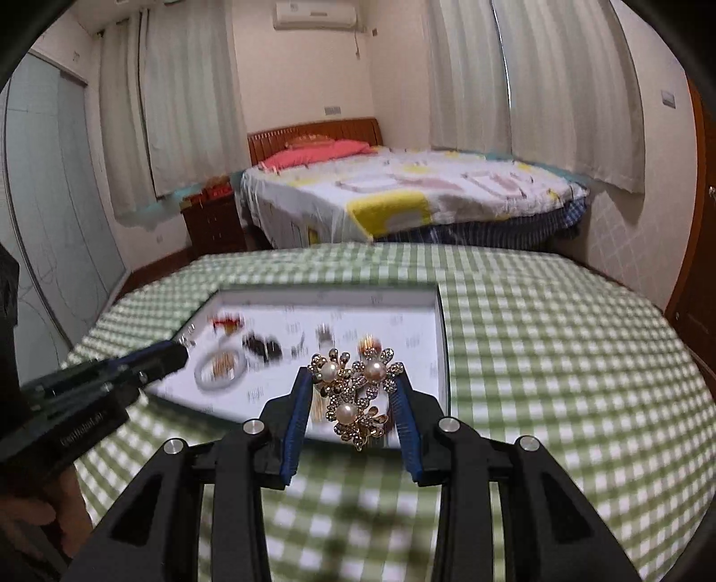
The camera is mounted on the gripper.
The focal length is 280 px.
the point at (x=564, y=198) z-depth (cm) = 92
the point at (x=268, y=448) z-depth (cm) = 7
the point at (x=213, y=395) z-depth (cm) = 26
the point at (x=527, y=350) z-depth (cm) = 26
